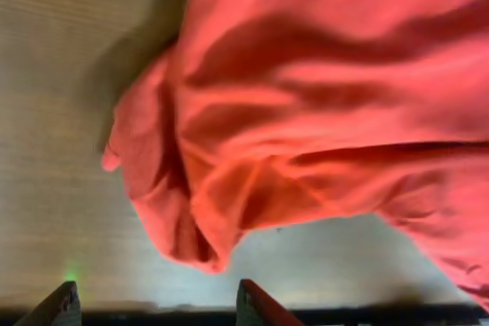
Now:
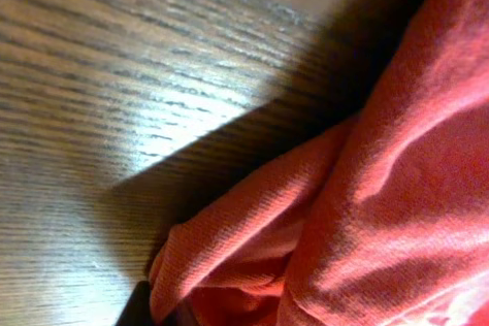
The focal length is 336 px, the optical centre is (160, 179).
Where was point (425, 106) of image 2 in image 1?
[219, 15]
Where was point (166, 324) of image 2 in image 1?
on the gripper
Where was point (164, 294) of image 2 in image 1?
on the gripper
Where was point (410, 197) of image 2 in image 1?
[228, 73]
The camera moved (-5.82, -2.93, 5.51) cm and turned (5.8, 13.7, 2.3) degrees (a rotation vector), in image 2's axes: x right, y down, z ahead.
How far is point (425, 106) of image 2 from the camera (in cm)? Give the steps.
Same point in image 1: (219, 15)
Lens distortion: small
With the camera's turn undone = (219, 15) rotated by (-5.8, -13.7, -2.3) degrees = (132, 56)
Shift in x = 132 − 425 = -293 px
Pixels from centre = 132 − 160 = -28 px
Depth = (focal length × move right − pixels from centre × move ahead) ÷ shift = (336 × (-5.82) − (-28) × 5.51) ÷ (-293) = (-1955.52 − (-154.28)) ÷ (-293) = -1801.24 ÷ (-293) = 6.1 cm
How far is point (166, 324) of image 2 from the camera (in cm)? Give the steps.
Same point in image 1: it moves with the camera, so can't triangulate
Depth ≈ 7.1 cm
